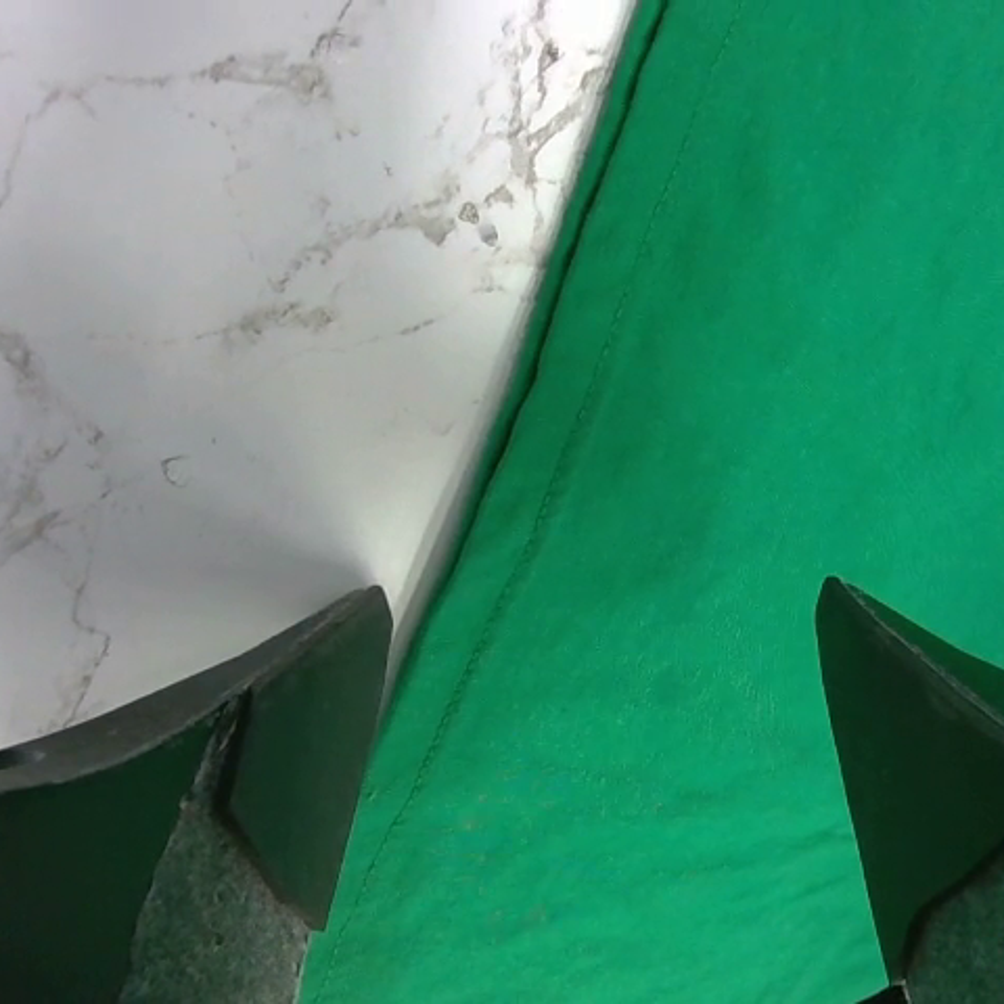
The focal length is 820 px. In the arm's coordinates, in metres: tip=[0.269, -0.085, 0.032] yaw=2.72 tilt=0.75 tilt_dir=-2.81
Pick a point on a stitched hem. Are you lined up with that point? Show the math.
Stitched hem: at (555, 482)
Spot straight below the gripper: (531, 558)
Error right in the picture ~ 0.006 m
Error up in the picture ~ 0.015 m
Picture right, in the arm's axes = (cos(yaw), sin(yaw)) = (cos(2.72), sin(2.72)) = (-0.912, 0.409)
Picture up, in the arm's axes = (-sin(yaw), cos(yaw)) = (-0.409, -0.912)
Move = error right * picture right + error up * picture up = 0.006 * (-0.912, 0.409) + 0.015 * (-0.409, -0.912) = (-0.012, -0.011) m
New position = tip + move = (0.269, -0.085) + (-0.012, -0.011) = (0.257, -0.096) m
Distance to move = sqrt((-0.012)**2 + (-0.011)**2) = 0.016 m
Lined up (within 0.02 m)? 0.016 < 0.02, so yes
